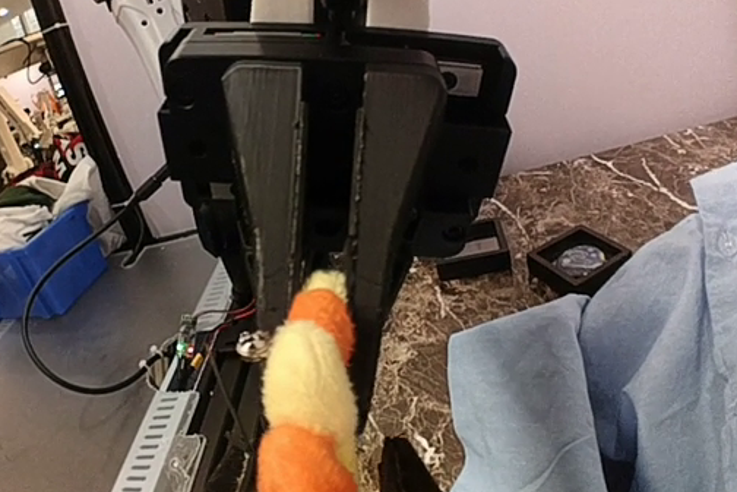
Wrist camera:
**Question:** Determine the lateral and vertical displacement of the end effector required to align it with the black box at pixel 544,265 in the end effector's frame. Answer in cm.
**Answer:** 18.9 cm right, 13.1 cm down

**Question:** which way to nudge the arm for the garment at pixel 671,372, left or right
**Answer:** right

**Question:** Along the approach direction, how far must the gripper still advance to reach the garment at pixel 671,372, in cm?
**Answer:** 6.4 cm

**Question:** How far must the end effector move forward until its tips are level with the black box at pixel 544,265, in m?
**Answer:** 0.276 m

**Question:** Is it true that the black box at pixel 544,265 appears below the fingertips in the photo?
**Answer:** no

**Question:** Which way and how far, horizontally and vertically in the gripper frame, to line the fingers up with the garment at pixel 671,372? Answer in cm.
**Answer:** 15.3 cm right, 5.4 cm down

